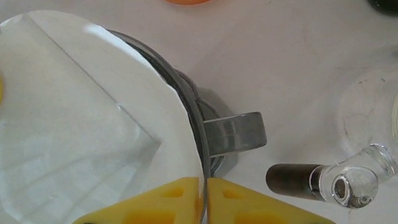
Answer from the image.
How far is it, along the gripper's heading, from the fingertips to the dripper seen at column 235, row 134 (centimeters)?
2.6 cm
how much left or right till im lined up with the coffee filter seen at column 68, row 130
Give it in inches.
2.3 in to the left
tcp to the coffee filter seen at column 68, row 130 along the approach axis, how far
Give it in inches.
1.5 in
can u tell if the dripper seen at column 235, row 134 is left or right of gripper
Right
